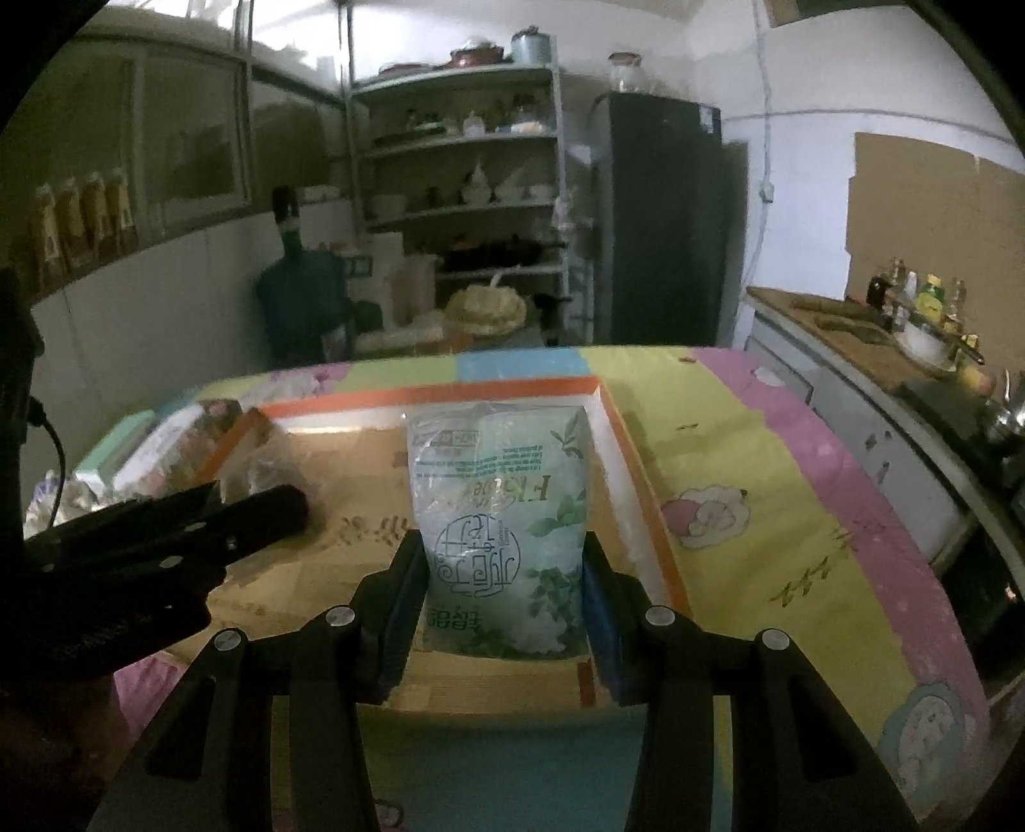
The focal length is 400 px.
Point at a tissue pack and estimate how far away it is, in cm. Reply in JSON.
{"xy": [507, 506], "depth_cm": 10.5}
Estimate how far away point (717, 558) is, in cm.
18.4
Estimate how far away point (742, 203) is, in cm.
145.4
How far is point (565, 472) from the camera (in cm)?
10.6
